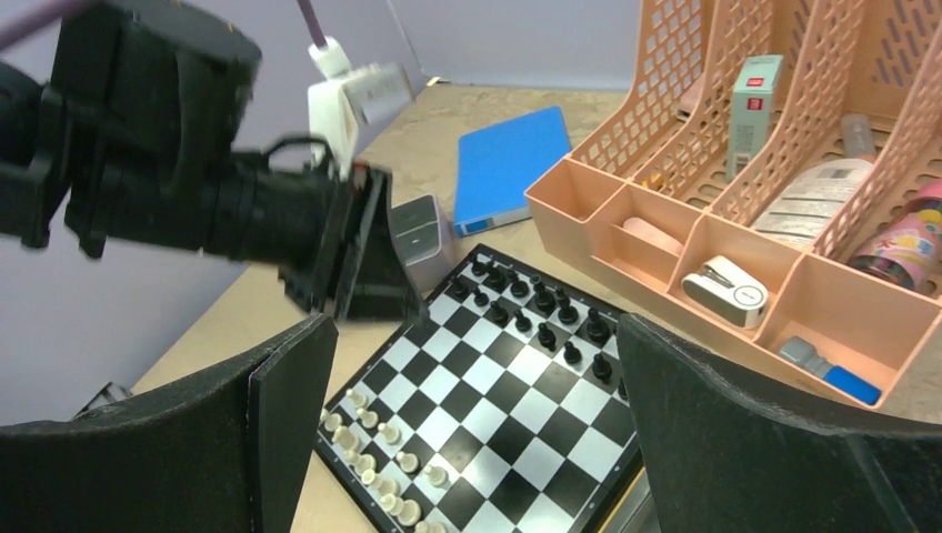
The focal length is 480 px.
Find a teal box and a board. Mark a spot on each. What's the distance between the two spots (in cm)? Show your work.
Teal box: pixel (753, 89), depth: about 42.7 cm
Board: pixel (508, 415), depth: about 42.0 cm
Gap across the image: about 36.3 cm
Depth gap = 42.7 - 42.0 = 0.7 cm
Distance = sqrt(gap across the image^2 + depth gap^2) = sqrt(36.3^2 + 0.7^2) = 36.3 cm
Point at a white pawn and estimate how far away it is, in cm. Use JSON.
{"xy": [407, 460], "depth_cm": 41.8}
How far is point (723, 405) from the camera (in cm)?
8.5
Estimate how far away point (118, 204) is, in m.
0.224
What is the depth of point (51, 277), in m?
0.584
